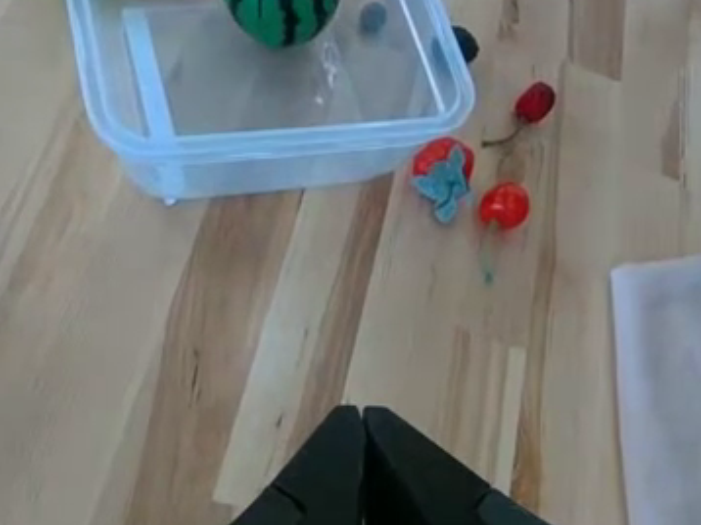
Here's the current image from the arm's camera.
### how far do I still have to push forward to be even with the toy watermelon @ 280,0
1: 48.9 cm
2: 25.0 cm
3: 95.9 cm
2

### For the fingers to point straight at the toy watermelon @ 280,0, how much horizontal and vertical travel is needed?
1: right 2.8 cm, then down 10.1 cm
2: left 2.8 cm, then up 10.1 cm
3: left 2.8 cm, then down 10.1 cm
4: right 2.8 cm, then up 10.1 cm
2

